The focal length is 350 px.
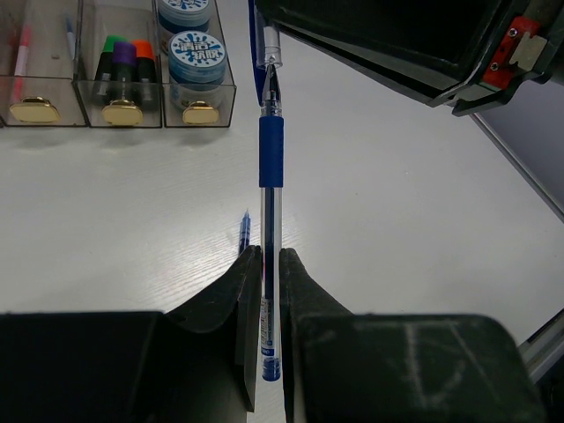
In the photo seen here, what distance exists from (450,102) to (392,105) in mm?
421

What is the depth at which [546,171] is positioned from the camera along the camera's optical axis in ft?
1.809

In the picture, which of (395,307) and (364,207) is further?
(364,207)

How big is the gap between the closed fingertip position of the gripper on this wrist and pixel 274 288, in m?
0.016

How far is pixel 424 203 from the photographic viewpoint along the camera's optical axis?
0.452m

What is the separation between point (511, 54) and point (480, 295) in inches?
14.50

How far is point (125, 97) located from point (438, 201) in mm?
399

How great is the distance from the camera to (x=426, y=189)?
18.29 inches

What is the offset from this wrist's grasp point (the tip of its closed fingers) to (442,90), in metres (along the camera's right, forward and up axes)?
(0.065, -0.022, 0.063)

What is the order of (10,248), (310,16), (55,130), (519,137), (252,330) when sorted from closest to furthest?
(252,330), (310,16), (10,248), (55,130), (519,137)

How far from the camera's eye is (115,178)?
1.180ft

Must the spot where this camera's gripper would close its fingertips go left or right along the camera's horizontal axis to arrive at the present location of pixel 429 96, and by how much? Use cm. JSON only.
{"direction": "right", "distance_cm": 6.8}

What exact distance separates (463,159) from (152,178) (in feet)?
1.442

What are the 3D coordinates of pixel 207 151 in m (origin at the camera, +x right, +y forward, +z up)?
(-0.090, 0.405, 0.077)

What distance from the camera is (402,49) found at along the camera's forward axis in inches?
4.58

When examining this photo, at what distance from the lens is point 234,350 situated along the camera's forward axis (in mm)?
66

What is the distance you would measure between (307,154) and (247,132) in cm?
8.2

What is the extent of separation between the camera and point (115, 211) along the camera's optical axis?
34.3 cm

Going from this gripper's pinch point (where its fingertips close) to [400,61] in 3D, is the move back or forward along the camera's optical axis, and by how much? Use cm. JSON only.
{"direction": "back", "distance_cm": 3.1}

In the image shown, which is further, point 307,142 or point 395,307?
point 307,142

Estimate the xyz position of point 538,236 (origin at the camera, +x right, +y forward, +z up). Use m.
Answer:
(0.353, 0.475, -0.028)

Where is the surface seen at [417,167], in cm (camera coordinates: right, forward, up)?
(18.5, 48.0, 6.8)

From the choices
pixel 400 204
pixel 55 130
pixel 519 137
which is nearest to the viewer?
pixel 55 130

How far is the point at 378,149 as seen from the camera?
0.478 m

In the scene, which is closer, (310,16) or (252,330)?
(252,330)

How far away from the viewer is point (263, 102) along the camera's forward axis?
0.142m

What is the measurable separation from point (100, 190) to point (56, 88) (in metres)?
0.104
